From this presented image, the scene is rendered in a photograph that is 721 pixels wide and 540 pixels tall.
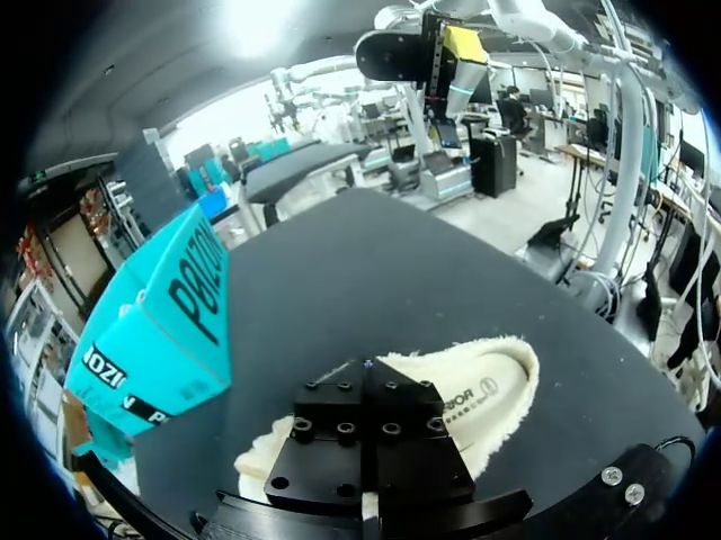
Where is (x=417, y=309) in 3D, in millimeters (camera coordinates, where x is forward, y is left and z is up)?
(271, -58, -39)

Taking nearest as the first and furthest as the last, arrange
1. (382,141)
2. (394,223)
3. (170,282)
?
(170,282) < (394,223) < (382,141)

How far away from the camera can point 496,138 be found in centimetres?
155.4

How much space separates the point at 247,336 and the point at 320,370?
0.446ft

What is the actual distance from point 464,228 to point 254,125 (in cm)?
417.0

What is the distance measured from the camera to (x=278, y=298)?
0.347 metres

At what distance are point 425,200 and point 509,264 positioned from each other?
1761 mm

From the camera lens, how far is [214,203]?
105.3cm

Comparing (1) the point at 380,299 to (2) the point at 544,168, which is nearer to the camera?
(1) the point at 380,299

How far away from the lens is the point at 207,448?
0.575 feet

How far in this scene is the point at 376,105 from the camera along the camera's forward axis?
9.226 feet

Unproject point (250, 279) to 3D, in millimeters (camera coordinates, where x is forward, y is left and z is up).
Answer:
(410, 219, -6)

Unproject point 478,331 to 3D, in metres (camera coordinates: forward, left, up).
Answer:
(0.228, -0.117, -0.058)

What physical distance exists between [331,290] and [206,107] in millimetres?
4810

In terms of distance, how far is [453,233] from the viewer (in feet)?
1.204

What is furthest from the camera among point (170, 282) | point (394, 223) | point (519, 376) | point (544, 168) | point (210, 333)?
point (544, 168)

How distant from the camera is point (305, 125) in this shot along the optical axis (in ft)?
12.339

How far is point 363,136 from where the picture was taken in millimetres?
3265

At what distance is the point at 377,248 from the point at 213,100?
4.778 m

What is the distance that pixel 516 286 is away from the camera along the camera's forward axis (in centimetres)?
25.5

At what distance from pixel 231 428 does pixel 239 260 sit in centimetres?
37.8

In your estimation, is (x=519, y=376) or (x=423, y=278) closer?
(x=519, y=376)
